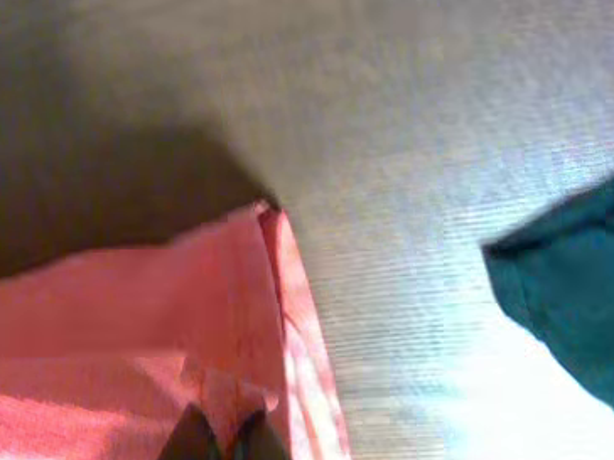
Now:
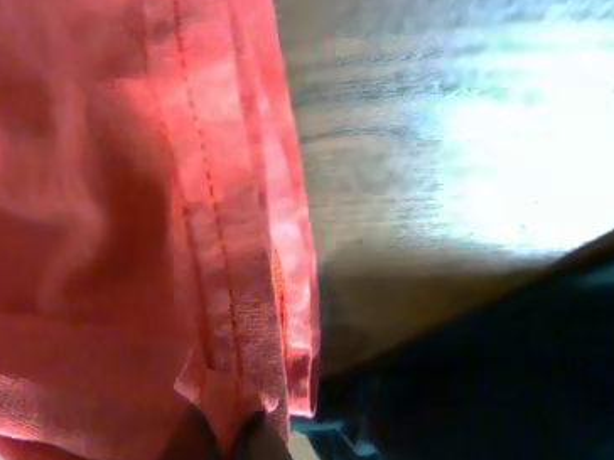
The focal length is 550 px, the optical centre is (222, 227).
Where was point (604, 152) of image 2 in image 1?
[528, 428]
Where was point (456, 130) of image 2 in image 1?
[437, 413]
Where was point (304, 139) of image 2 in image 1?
[349, 415]
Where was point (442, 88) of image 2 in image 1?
[425, 390]
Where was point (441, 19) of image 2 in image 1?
[418, 357]
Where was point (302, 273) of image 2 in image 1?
out of view
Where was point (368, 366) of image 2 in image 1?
out of view
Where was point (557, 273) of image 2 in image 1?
out of view
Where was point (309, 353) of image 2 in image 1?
out of view
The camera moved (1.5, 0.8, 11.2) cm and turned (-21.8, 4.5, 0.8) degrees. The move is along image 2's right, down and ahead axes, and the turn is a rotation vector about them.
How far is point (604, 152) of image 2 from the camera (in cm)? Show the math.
In image 1: (528, 428)
Lens distortion: small
Corrected for the turn = (528, 428) rotated by (21.8, -4.5, -0.8) degrees = (459, 204)
Parallax in x = 459 − 604 = -145 px
Pixels from centre = 459 − 222 = 237 px
Depth = (focal length × move right − pixels from centre × move ahead) / parallax = (550 × 1.5 − 237 × 11.2) / (-145) = (825 − 2654.4) / (-145) = -1829.4 / (-145) = 12.6 cm
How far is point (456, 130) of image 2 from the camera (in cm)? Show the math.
In image 1: (437, 413)
Lens distortion: small
Corrected for the turn = (437, 413) rotated by (21.8, -4.5, -0.8) degrees = (380, 193)
Parallax in x = 380 − 456 = -76 px
Pixels from centre = 380 − 222 = 158 px
Depth = (focal length × move right − pixels from centre × move ahead) / parallax = (550 × 1.5 − 158 × 11.2) / (-76) = (825 − 1769.6) / (-76) = -944.6 / (-76) = 12.4 cm
